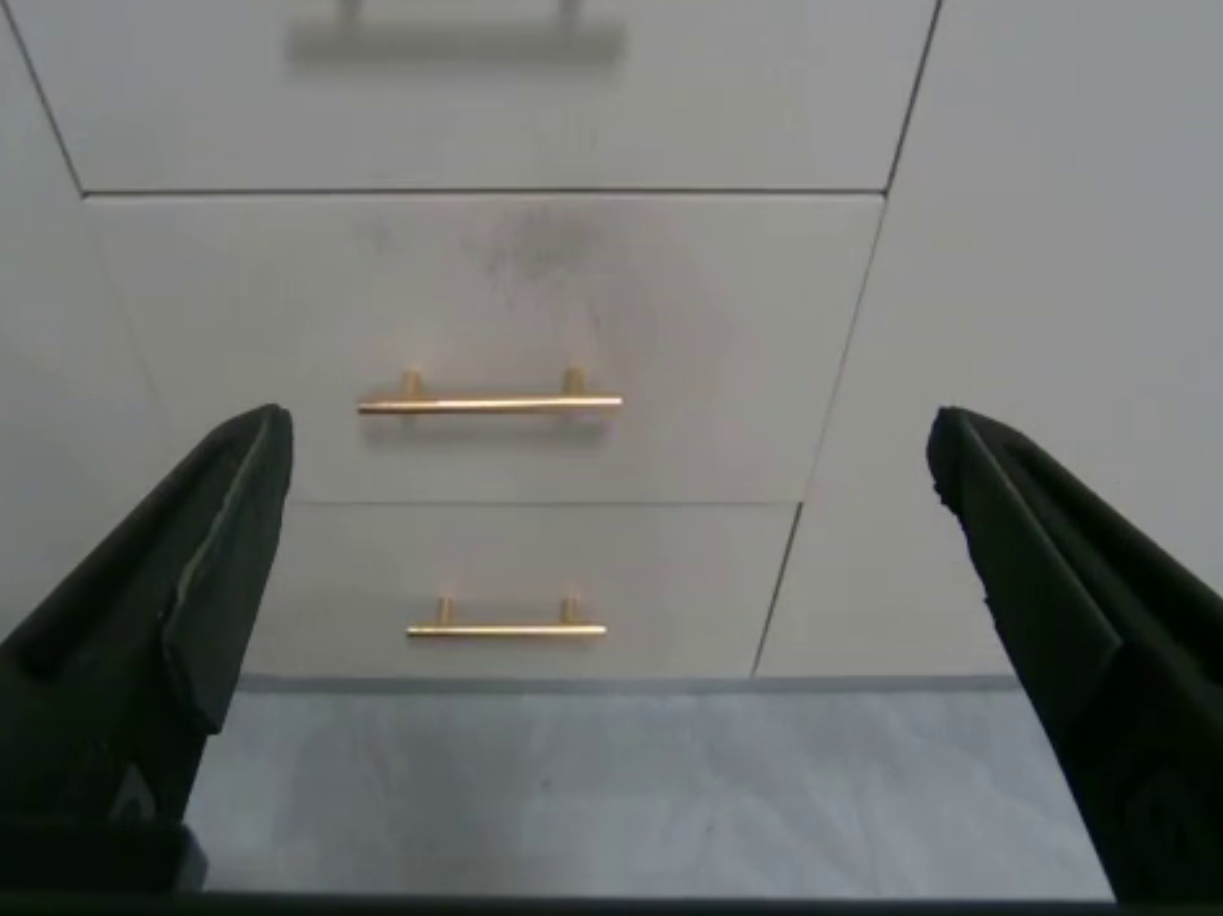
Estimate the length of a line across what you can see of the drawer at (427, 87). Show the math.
Actual size ≈ 38.0 cm
Edge pixels: (45, 87), (911, 87)
Apparent size = 911 − 45 = 866 px
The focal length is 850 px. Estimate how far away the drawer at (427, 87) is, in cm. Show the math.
Distance = focal length × actual size ÷ apparent size = 850 × 38.0 ÷ 866 = 37.3 cm
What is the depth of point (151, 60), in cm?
36.3
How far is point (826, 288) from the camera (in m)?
0.44
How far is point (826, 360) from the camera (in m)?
0.47
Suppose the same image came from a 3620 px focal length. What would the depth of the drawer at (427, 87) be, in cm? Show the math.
Distance = focal length × actual size ÷ apparent size = 3620 × 38.0 ÷ 866 = 158.8 cm
